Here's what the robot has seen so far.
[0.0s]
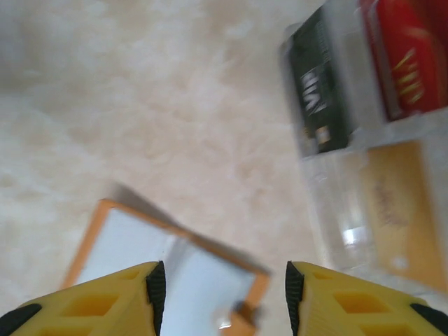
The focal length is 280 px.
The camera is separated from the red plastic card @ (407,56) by 0.16 meters.
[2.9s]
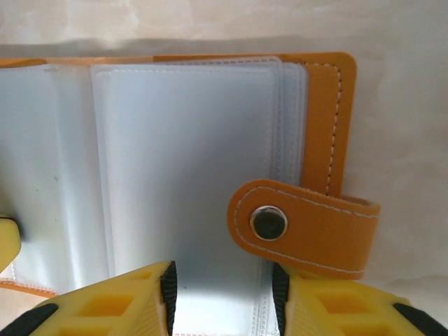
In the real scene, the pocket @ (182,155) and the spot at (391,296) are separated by 0.07 meters, point to point.
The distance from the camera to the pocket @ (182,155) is 0.08 meters.
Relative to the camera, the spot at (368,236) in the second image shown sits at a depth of 0.07 meters.
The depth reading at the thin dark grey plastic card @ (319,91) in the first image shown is 0.19 meters.
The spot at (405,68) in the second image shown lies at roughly 0.07 meters from the camera.
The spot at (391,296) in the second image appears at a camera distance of 0.07 meters.
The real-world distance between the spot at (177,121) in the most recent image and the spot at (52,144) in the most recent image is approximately 0.05 meters.
